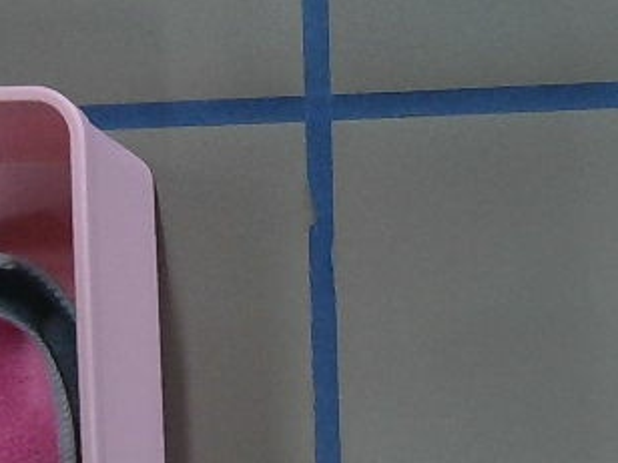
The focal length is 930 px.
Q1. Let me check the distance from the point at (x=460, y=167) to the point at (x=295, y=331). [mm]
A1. About 91 millimetres.

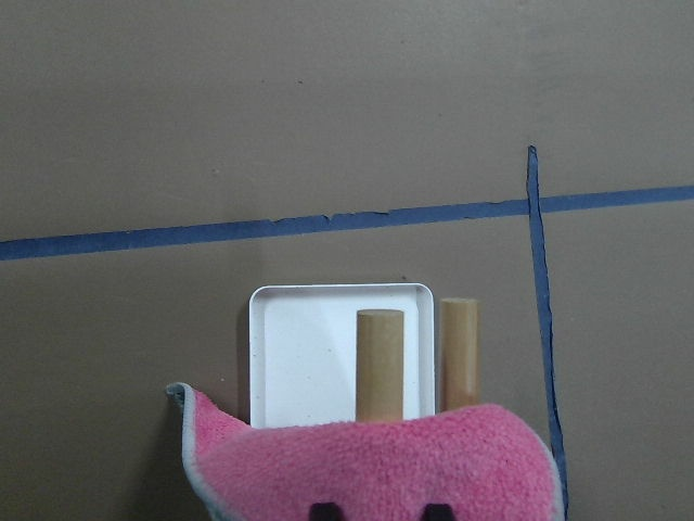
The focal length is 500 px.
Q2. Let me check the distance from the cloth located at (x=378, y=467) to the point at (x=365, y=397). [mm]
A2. About 23 millimetres.

